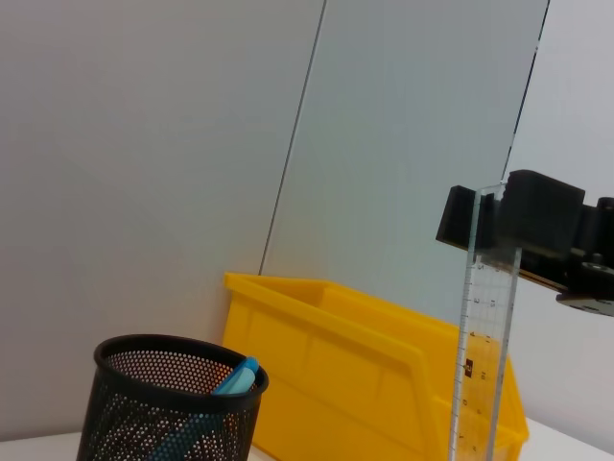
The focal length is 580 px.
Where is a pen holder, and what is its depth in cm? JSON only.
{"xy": [154, 410], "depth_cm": 24.6}
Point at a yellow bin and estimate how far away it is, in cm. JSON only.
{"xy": [359, 365], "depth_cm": 38.9}
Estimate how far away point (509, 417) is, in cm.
45.0
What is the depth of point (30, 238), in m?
0.36
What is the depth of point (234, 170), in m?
0.46
